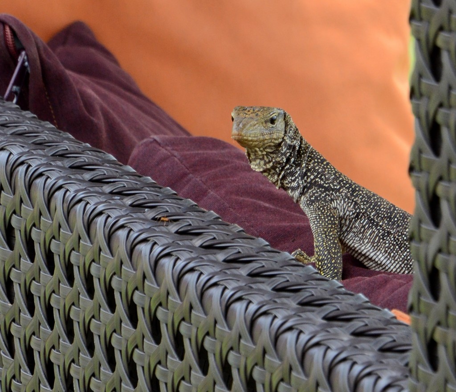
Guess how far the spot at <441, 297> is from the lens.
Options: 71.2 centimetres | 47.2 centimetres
47.2 centimetres
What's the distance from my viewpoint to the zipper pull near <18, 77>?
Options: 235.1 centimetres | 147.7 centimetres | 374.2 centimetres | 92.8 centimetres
92.8 centimetres
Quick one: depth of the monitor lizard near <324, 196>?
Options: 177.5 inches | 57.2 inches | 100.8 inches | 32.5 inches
32.5 inches
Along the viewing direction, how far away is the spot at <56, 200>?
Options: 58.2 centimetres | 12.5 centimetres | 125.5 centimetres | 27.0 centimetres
58.2 centimetres
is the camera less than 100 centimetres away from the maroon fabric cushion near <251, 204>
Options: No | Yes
Yes
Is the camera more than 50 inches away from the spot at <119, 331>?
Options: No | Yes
No
